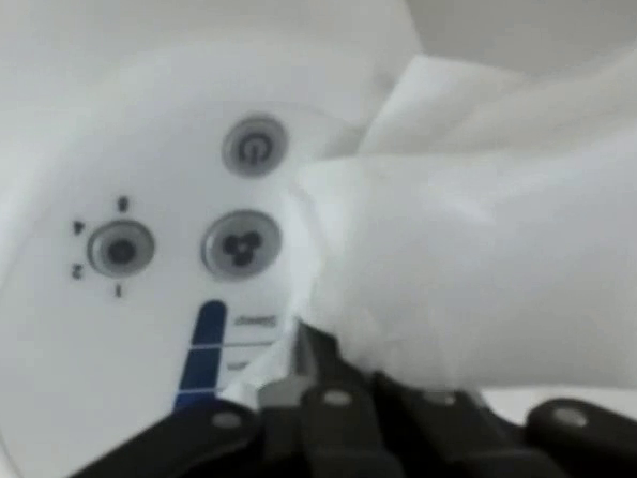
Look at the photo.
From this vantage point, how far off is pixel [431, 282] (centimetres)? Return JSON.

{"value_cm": 15.5}

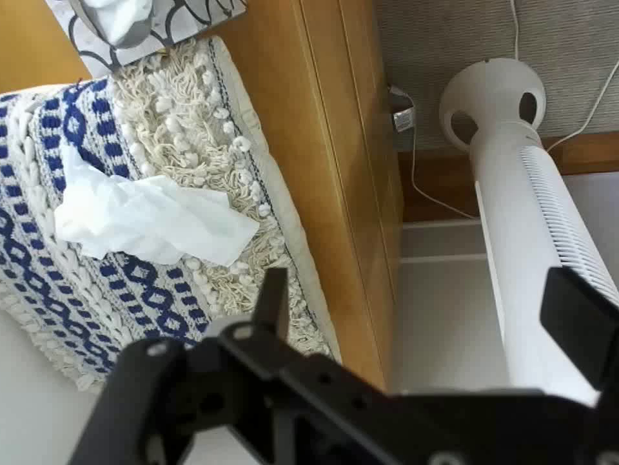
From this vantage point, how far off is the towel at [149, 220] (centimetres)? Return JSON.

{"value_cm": 43.9}

